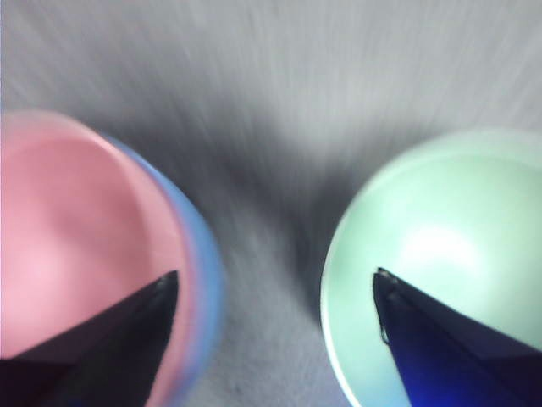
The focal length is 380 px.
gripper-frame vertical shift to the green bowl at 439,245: Down 3.6 centimetres.
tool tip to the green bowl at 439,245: 14.6 centimetres.
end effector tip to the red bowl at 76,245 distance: 16.0 centimetres.
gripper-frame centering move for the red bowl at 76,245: Left 12.2 centimetres, then down 3.4 centimetres.
